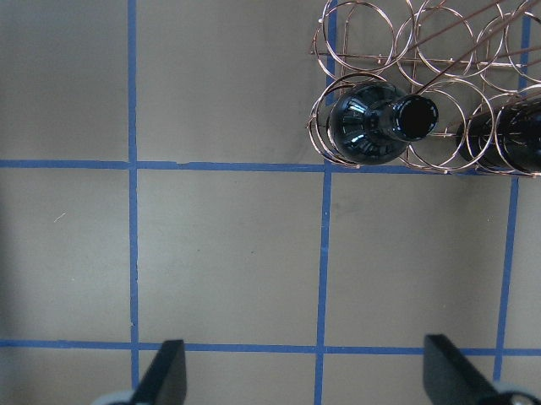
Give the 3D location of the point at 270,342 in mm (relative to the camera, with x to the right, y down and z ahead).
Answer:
(-6, 189, 516)

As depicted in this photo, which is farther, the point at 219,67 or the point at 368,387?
the point at 368,387

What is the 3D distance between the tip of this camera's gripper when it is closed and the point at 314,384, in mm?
410

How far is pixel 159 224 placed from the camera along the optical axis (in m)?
0.498

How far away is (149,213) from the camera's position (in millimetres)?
496

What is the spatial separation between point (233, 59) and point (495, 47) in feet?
1.057

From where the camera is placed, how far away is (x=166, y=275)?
0.505 metres

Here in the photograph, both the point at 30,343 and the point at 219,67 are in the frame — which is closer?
the point at 219,67

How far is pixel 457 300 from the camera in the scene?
20.08 inches

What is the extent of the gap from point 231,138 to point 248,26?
0.136 metres

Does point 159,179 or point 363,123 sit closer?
point 363,123

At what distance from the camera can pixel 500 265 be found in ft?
1.657

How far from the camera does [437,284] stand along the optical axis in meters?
0.508

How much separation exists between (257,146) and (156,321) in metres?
0.264

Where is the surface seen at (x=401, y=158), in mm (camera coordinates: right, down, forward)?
(154, -51, 480)

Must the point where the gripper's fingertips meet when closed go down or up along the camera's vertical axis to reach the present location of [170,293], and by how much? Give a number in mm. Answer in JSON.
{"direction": "down", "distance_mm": 62}

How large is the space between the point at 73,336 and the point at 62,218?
158mm

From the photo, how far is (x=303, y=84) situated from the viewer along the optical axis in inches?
18.89

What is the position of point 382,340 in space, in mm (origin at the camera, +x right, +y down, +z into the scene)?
(141, 186, 516)

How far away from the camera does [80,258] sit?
50.2cm

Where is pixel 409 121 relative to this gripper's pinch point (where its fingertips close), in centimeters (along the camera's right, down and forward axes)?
(7.0, -10.7, 7.5)

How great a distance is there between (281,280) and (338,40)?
0.308 meters

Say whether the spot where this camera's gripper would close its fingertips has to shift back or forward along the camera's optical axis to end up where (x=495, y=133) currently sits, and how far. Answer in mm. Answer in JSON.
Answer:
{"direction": "forward", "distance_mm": 219}

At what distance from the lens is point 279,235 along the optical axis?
0.500 meters

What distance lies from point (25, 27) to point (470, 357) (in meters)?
0.704

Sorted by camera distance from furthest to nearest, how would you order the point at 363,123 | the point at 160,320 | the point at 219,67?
the point at 160,320 > the point at 219,67 > the point at 363,123

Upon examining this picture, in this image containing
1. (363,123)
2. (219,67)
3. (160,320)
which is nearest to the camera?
(363,123)
